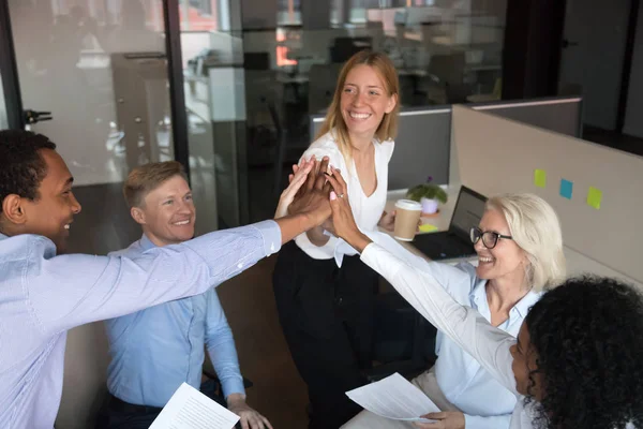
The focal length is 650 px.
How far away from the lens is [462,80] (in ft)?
17.3

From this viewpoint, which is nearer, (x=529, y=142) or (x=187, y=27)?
(x=529, y=142)

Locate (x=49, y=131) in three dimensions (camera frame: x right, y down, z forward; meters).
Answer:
(-1.76, -0.54, 4.20)

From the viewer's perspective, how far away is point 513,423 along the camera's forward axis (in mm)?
1363

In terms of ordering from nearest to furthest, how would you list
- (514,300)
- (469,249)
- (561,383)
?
(561,383) → (514,300) → (469,249)

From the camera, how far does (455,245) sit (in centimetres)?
280

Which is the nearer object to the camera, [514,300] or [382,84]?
[514,300]

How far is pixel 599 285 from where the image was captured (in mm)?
1199

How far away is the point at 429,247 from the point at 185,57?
231cm

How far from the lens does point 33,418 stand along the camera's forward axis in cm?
143

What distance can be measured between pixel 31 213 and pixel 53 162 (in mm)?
121

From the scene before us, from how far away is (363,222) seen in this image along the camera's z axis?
237 cm

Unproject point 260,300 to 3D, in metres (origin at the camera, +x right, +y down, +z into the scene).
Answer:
(-0.38, 0.54, 4.05)

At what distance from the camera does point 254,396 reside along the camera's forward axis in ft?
9.94

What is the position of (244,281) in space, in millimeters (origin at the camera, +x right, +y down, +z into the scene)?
(-511, 447, 4332)

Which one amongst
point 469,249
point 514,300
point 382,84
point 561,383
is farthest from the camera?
point 469,249

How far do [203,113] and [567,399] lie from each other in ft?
12.0

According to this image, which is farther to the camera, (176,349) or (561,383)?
(176,349)

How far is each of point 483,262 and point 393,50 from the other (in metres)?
3.37

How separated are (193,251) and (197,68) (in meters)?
3.16

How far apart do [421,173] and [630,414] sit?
2613 millimetres

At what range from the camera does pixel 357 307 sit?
2383 mm

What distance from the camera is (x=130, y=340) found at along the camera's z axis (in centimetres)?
189
